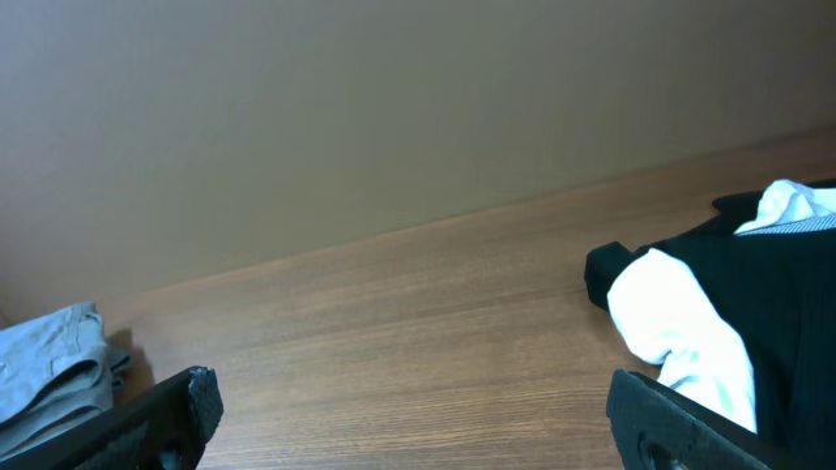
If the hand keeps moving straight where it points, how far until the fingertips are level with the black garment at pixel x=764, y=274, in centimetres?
In the pointing direction, the distance still to close between the jaws and the black garment at pixel x=764, y=274 is 19.9 cm.
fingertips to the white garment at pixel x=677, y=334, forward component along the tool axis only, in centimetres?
Along the tool axis, the white garment at pixel x=677, y=334 sits beyond the tool tip by 15.2 cm.
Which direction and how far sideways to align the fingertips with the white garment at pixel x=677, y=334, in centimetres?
The side-to-side move that centers the gripper on the white garment at pixel x=677, y=334 is 17.1 cm right.
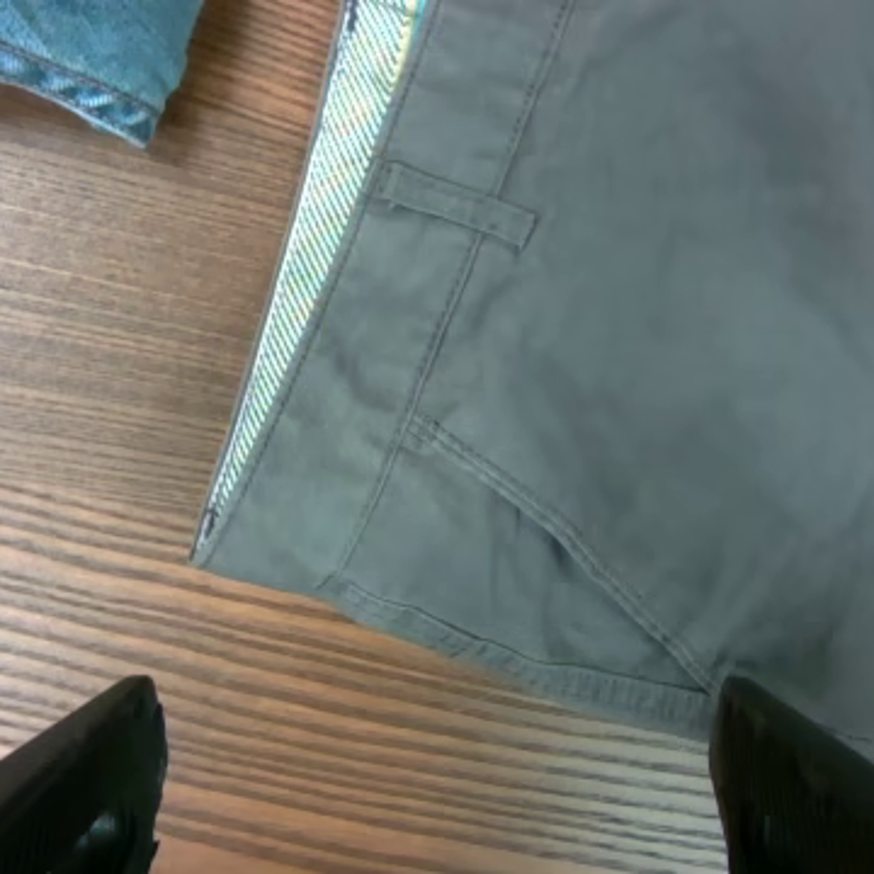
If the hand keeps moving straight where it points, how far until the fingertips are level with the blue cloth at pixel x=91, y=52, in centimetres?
In the pointing direction, the distance still to close between the jaws and the blue cloth is 13.0 cm.
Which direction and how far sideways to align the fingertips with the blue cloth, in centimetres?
The side-to-side move that centers the gripper on the blue cloth is 8.1 cm left.
